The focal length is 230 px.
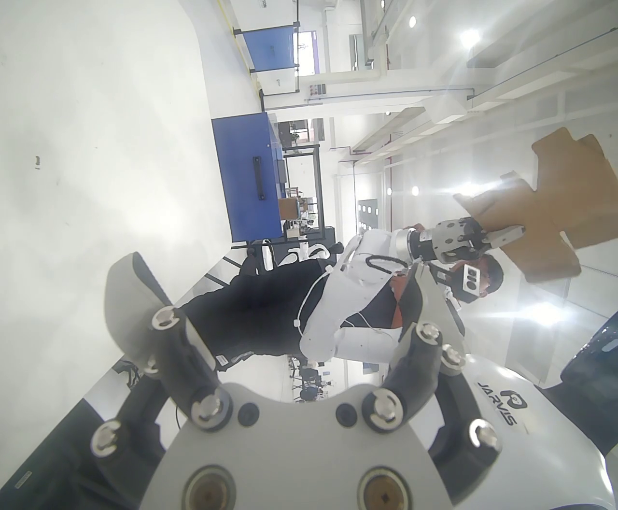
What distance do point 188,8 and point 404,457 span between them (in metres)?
3.331

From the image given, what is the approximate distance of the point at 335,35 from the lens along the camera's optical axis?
5223 mm

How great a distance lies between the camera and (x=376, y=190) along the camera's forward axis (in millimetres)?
7594

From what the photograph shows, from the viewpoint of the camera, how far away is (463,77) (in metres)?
4.542

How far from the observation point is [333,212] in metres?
7.611

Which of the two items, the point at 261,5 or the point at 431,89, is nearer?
the point at 261,5

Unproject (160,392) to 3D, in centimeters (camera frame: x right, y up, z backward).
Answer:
(-4.8, -4.8, -7.7)

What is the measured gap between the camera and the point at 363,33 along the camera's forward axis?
5.130 m

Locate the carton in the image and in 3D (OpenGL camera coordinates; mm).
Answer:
(550, 202), at (305, 64, -260)

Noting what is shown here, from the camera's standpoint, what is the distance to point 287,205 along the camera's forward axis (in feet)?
2.863

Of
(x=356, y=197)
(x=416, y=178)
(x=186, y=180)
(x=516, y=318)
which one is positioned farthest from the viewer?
(x=356, y=197)

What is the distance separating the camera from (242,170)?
0.743m

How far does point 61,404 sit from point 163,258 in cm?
21.7

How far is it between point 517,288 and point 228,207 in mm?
5068

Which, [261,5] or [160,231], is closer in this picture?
[160,231]

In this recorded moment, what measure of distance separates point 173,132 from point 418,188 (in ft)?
23.559

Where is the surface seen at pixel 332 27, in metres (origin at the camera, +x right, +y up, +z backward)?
(0.759, 5.370, -5.143)

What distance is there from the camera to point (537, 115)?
3.643 m
